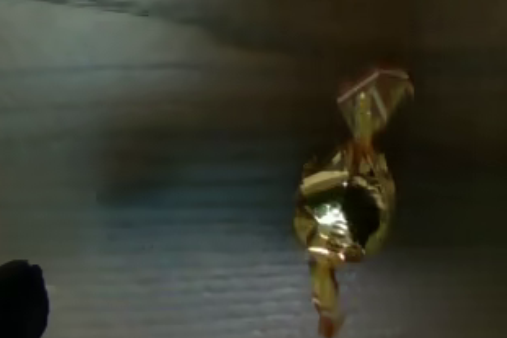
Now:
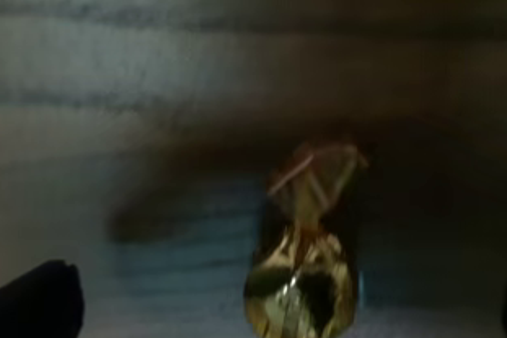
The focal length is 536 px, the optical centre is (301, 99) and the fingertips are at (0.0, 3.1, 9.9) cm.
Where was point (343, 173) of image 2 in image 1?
[395, 96]
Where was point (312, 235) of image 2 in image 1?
[363, 151]
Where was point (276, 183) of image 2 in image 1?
[342, 94]
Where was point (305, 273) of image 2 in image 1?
[358, 184]
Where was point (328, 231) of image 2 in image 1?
[376, 149]
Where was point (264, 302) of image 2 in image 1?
[313, 209]
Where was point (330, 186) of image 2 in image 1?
[386, 105]
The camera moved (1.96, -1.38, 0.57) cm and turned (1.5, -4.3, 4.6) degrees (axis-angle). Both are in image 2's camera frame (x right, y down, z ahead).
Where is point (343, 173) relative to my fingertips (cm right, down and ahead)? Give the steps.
Same point in image 1: (395, 96)
Lens distortion: small
With the camera's turn undone = (395, 96) rotated by (-1.5, 4.3, -4.6) degrees = (437, 101)
Shift in x = 437 − 343 = 94 px
Pixels from centre = 437 − 301 = 136 px
Depth = (focal length × move right − pixels from centre × move ahead) ÷ shift = (536 × 1.96 − 136 × 0.57) ÷ 94 = (1050.56 − 77.52) ÷ 94 = 973.04 ÷ 94 = 10.4 cm
Right of the camera = (x − centre x) × depth ÷ focal length = (343 − 301) × 10.4 ÷ 536 = 0.8 cm
Down from the camera = (y − centre y) × depth ÷ focal length = (173 − 99) × 10.4 ÷ 536 = 1.4 cm
Offset = (right, down, depth) − fingertips = (0.8, 1.4, 10.4) − (0.0, 3.1, 9.9) = (0.8, -1.7, 0.5) cm
Between the fingers? maybe
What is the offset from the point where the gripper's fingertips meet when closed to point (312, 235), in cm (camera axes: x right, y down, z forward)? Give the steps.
Same point in image 1: (363, 151)
Lens distortion: small
With the camera's turn undone = (363, 151) rotated by (-1.5, 4.3, -4.6) degrees = (409, 159)
Shift in x = 409 − 312 = 97 px
Pixels from centre = 409 − 301 = 108 px
Depth = (focal length × move right − pixels from centre × move ahead) ÷ shift = (536 × 1.96 − 108 × 0.57) ÷ 97 = (1050.56 − 61.56) ÷ 97 = 989 ÷ 97 = 10.2 cm
Right of the camera = (x − centre x) × depth ÷ focal length = (312 − 301) × 10.2 ÷ 536 = 0.2 cm
Down from the camera = (y − centre y) × depth ÷ focal length = (235 − 99) × 10.2 ÷ 536 = 2.6 cm
Offset = (right, down, depth) − fingertips = (0.2, 2.6, 10.2) − (0.0, 3.1, 9.9) = (0.2, -0.5, 0.3) cm
Between the fingers? yes
